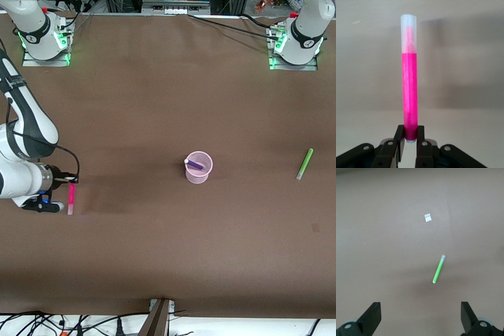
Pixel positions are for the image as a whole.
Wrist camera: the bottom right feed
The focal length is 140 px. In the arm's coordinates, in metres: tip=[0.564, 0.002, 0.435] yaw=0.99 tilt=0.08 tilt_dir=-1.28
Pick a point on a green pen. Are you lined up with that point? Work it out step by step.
Green pen: pixel (438, 268)
Spot straight below the gripper: (432, 252)
Error right in the image ≈ 0.028 m
Error up in the image ≈ -0.070 m
Image right, in the arm's axes = (cos(yaw), sin(yaw)) = (cos(0.99), sin(0.99)) = (0.549, 0.836)
Image up, in the arm's axes = (-sin(yaw), cos(yaw)) = (-0.836, 0.549)
Move = error right · image right + error up · image up = 0.028 · (0.549, 0.836) + (-0.070) · (-0.836, 0.549) = (0.074, -0.015) m
New position = tip + move = (0.564, 0.002) + (0.074, -0.015) = (0.638, -0.013) m
Length of the move = √(0.074² + (-0.015)²) = 0.076 m
Lined up (within 0.02 m)? 0.076 ≥ 0.02, so no
